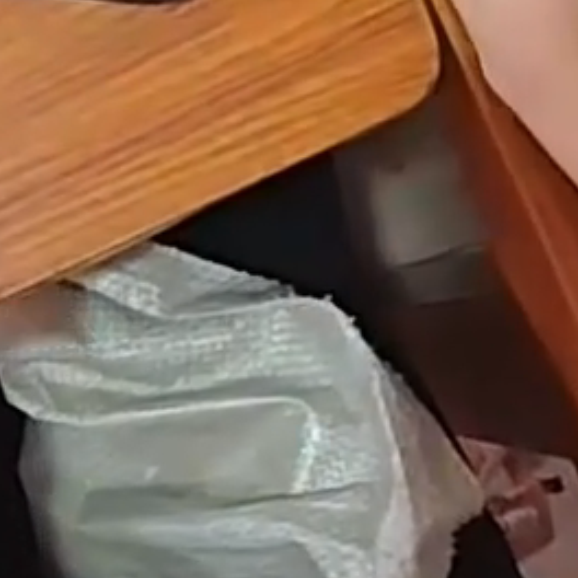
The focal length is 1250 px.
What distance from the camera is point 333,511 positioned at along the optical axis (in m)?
0.472

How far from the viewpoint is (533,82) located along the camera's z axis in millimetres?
355

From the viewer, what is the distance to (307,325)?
1.651 ft

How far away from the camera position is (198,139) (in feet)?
1.236

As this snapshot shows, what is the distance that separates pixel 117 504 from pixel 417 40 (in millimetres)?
257

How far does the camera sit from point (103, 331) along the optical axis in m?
0.495

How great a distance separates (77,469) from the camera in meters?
0.551

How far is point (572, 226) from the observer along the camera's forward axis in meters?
0.395

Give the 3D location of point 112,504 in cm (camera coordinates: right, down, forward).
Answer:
(-7.8, 9.5, 54.6)

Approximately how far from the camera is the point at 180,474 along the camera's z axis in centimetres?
53.7

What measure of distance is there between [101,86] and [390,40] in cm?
8.9

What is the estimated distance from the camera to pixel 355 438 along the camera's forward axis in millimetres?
485

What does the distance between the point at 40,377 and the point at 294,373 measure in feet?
0.339

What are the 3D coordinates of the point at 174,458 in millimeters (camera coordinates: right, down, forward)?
(-50, 73, 537)

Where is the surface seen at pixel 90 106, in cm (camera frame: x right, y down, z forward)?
(-5.8, -5.4, 36.9)

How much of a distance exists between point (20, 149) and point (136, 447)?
0.695ft
